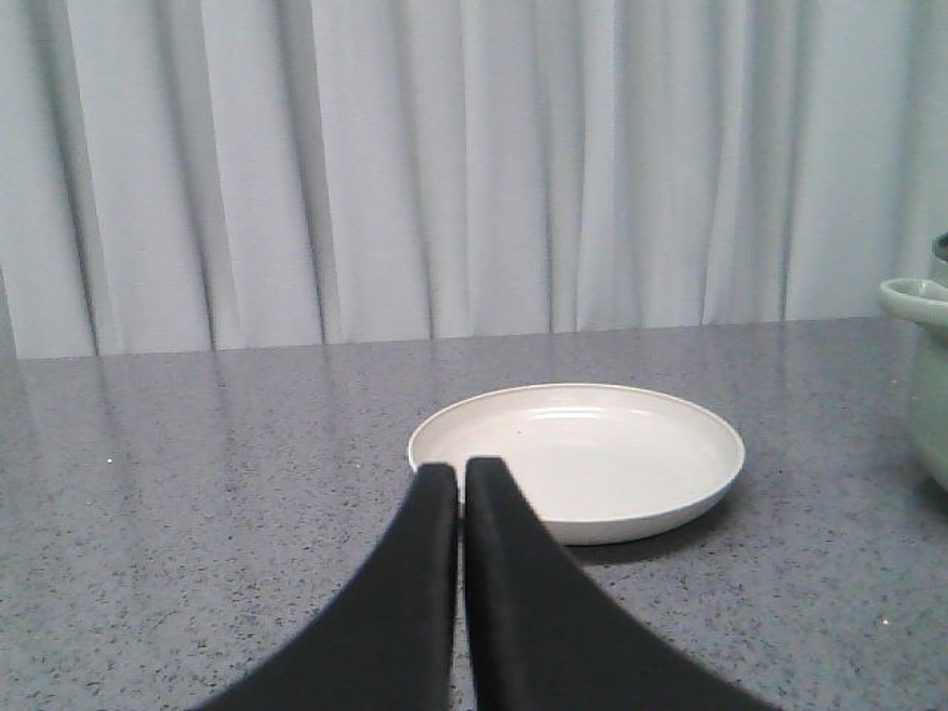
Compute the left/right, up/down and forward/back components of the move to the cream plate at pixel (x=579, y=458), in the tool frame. 3.3 in to the right, then 7.0 in down, then 11.6 in forward.
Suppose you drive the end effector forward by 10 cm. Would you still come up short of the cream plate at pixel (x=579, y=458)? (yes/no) Yes.
